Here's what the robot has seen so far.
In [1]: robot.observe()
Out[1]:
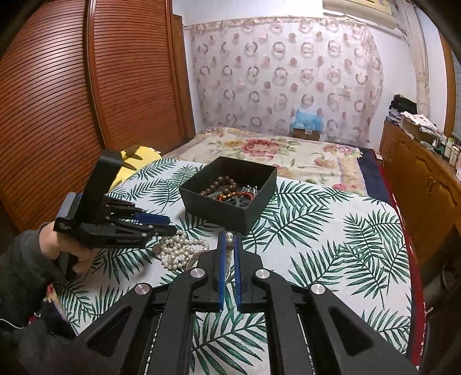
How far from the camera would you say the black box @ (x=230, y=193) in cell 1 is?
321 mm
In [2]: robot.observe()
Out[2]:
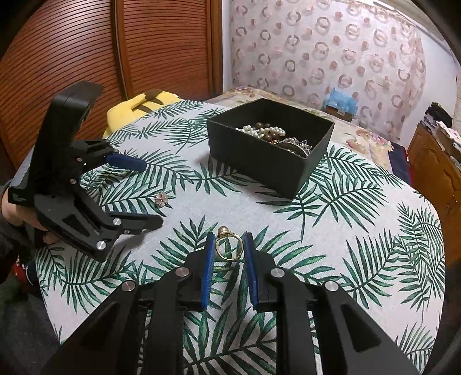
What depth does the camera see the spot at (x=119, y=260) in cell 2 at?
139 mm
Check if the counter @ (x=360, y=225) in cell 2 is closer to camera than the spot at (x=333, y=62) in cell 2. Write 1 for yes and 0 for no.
1
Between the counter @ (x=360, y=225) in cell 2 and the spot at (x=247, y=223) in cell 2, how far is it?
131 mm
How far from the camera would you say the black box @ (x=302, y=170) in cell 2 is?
153 mm
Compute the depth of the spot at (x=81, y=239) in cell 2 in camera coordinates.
90 mm
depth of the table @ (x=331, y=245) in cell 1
230 mm
